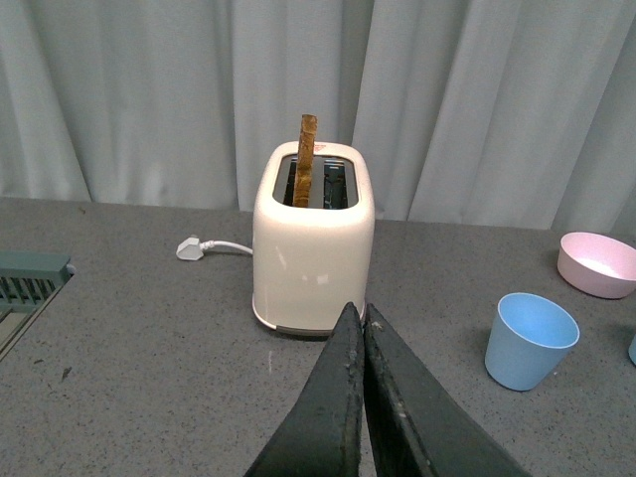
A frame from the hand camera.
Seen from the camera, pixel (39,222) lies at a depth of 650 mm.
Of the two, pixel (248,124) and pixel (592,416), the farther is pixel (248,124).
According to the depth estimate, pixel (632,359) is 464 mm from the camera.
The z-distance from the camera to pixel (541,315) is 422 mm.
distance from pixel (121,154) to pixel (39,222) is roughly 174 mm
